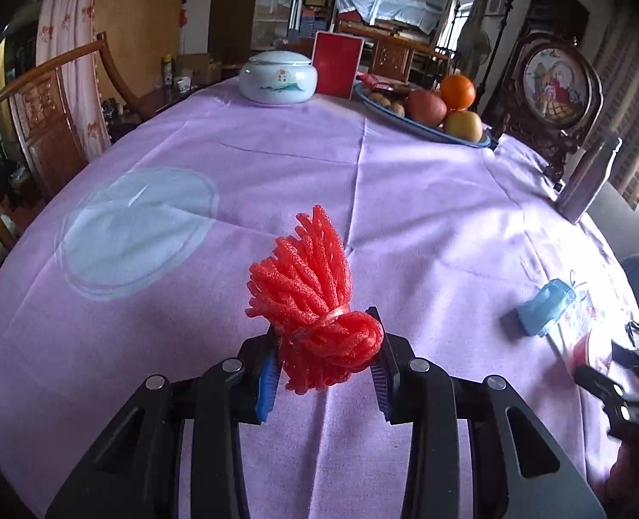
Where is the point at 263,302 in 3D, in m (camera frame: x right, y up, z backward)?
(-0.021, -0.016, -0.094)

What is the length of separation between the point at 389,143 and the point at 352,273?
0.235m

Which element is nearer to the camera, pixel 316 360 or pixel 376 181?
pixel 316 360

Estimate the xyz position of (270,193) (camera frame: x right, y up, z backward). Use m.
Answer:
(-0.042, 0.056, -0.217)

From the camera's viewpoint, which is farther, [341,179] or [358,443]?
[341,179]

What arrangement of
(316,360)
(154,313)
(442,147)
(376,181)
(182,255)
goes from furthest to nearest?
(442,147)
(376,181)
(182,255)
(154,313)
(316,360)

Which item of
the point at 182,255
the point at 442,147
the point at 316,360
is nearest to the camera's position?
the point at 316,360

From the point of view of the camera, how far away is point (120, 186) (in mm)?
195

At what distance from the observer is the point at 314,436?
107 mm

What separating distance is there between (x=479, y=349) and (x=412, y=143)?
0.302 metres

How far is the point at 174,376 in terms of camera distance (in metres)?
0.113

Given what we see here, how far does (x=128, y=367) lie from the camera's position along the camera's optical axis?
0.354 ft

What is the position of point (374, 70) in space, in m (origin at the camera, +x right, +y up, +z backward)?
(0.238, 0.839, -0.919)

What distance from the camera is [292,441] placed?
0.103m

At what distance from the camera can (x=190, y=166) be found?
0.749 ft

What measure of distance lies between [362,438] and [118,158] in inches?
13.79

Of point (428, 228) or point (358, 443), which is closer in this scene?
point (358, 443)

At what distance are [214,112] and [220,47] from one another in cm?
210.4

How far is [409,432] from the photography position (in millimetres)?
111

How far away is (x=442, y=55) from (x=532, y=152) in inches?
25.50

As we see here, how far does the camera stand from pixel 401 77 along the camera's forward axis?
92.5 cm

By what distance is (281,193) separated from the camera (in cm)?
21.9

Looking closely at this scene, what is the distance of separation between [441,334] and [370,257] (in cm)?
7.5
